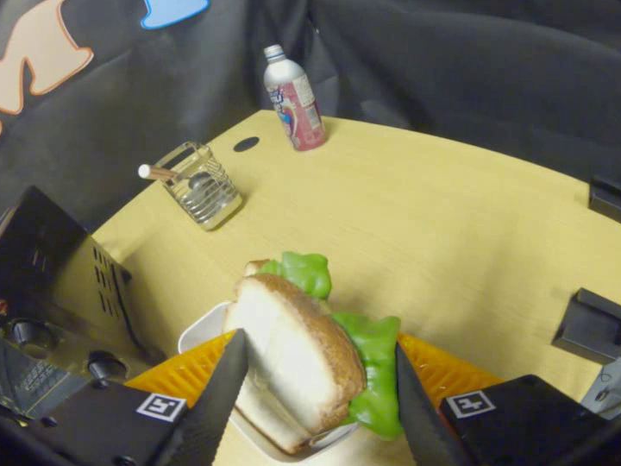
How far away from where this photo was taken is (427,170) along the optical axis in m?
0.327

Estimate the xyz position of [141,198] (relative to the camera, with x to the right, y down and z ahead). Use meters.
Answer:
(-0.371, -0.082, 0.536)

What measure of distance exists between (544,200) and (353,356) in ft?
1.011

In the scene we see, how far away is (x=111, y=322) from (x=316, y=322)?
0.232 metres

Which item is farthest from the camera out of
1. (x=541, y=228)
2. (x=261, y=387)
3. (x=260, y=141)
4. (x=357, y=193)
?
(x=260, y=141)

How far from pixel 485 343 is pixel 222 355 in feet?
0.607

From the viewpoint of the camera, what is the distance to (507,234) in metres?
0.231

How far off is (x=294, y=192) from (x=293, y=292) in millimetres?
265

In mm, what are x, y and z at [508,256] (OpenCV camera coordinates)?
(182, 27, 215)

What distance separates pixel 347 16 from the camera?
21.96 inches

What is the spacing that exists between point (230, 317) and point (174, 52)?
658mm

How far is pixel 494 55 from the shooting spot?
1.217 feet

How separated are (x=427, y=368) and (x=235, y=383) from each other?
80 millimetres

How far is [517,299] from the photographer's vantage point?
0.607ft

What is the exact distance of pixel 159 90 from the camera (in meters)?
0.489

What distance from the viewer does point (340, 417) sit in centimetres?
8.8

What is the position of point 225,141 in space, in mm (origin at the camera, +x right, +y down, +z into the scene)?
(-191, -231, 582)

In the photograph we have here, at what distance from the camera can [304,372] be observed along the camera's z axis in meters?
0.098

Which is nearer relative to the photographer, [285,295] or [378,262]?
[285,295]

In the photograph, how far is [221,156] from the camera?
0.531 metres

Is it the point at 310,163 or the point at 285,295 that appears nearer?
the point at 285,295

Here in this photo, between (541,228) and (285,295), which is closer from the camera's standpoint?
(285,295)

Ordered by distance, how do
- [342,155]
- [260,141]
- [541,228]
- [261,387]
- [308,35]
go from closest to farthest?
[261,387], [541,228], [342,155], [260,141], [308,35]
